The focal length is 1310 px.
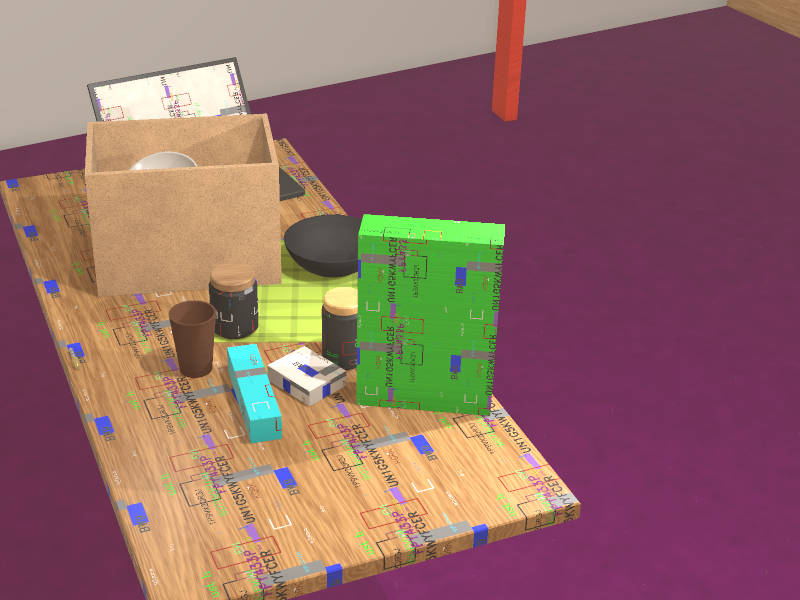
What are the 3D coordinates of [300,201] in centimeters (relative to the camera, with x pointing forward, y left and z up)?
(244.7, 18.6, 18.4)

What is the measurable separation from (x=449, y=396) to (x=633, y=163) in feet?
8.780

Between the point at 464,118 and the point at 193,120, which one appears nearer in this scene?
the point at 193,120

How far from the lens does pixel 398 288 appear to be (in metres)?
1.800

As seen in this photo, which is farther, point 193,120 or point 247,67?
point 247,67

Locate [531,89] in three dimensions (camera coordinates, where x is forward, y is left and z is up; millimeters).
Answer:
(4913, -492, 788)

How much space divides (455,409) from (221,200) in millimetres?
520

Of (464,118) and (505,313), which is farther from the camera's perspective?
(464,118)

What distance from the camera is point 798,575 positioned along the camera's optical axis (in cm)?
274.2

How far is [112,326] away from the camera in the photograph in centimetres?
207.1

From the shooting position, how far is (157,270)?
7.012ft

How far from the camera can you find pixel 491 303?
179.8 centimetres

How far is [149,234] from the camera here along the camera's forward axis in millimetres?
2100

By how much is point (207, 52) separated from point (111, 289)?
8.478 feet

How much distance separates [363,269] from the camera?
5.873 ft

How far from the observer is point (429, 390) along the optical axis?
6.185ft

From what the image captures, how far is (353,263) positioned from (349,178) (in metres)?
2.114
